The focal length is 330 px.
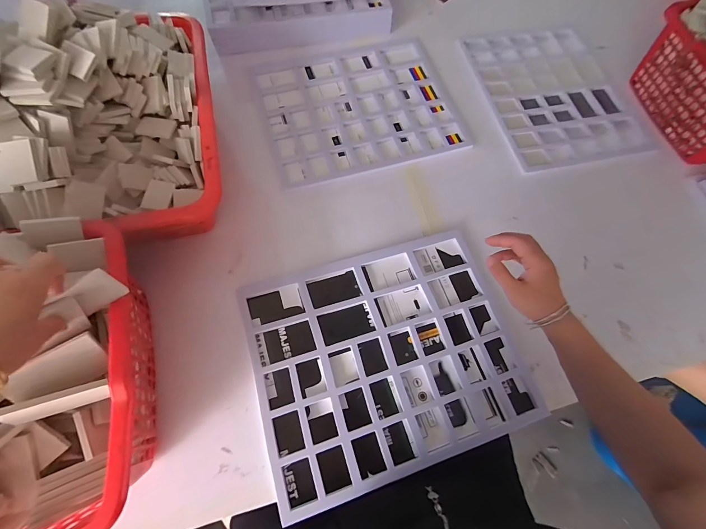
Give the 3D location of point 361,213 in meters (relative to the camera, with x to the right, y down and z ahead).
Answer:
(0.017, -0.101, 0.645)

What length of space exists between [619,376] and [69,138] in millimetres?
769

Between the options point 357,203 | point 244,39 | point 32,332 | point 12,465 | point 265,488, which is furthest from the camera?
point 244,39

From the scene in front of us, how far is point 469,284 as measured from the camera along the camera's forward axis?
61.0 cm

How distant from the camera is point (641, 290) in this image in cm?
60.1

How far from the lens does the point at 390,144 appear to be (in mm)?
702

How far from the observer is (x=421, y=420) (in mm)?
510

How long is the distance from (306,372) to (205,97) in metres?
0.49

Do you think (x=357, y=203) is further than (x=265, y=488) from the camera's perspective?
Yes

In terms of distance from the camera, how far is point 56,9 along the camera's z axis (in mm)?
446

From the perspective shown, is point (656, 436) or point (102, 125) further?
point (102, 125)

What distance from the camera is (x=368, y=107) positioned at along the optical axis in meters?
0.75

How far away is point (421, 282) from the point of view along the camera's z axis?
1.937ft

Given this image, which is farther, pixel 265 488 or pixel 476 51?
pixel 476 51

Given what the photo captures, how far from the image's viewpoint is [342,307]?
571mm

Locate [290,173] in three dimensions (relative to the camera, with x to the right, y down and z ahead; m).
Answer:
(-0.127, -0.184, 0.666)

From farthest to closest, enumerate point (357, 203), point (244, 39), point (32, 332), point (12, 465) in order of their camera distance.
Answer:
point (244, 39) > point (357, 203) > point (12, 465) > point (32, 332)

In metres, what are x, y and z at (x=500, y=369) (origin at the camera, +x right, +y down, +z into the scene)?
(0.245, 0.175, 0.547)

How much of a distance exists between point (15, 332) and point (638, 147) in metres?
1.12

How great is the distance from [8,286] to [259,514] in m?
0.45

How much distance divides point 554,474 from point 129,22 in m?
1.63

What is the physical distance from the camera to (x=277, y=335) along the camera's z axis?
0.55 meters

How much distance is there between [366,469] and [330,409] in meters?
0.10
